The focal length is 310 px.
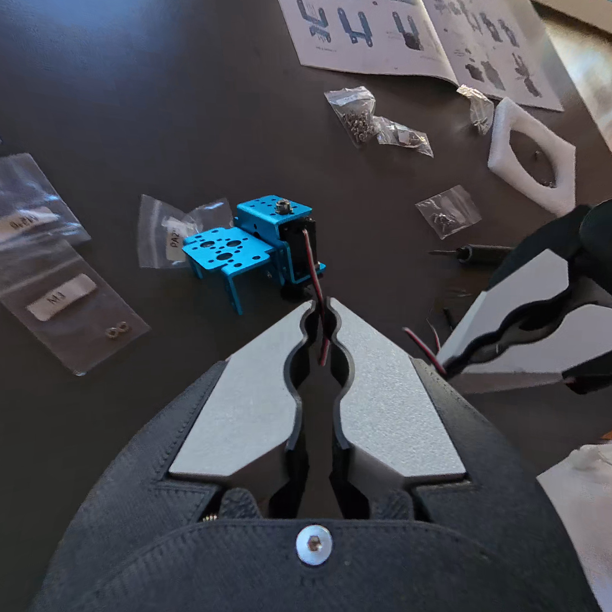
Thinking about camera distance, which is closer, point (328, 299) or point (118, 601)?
point (118, 601)

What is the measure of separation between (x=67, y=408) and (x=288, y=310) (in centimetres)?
12.5

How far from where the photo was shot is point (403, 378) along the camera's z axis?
86 millimetres

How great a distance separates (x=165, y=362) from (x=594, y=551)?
275 millimetres

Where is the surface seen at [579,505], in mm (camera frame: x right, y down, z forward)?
(184, 135, 186)

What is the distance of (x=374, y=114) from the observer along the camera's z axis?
0.308 m

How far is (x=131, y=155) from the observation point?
211 millimetres

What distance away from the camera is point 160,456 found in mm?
68

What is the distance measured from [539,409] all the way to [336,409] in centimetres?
26.1

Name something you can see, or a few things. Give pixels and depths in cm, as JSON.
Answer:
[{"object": "black servo", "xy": [259, 248], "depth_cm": 16.2}, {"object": "open printed manual", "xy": [394, 17], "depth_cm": 35.6}, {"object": "dark desk", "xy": [155, 101], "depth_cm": 23.2}]

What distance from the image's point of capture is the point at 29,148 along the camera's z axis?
0.192 meters

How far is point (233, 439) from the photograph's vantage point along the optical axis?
0.231 feet

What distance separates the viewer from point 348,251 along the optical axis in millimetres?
240

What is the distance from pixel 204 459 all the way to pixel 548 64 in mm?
709

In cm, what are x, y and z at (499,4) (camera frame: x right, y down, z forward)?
(30.1, -45.9, 49.8)

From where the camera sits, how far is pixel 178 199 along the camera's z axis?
211 millimetres

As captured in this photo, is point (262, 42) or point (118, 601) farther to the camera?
point (262, 42)

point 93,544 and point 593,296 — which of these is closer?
point 93,544
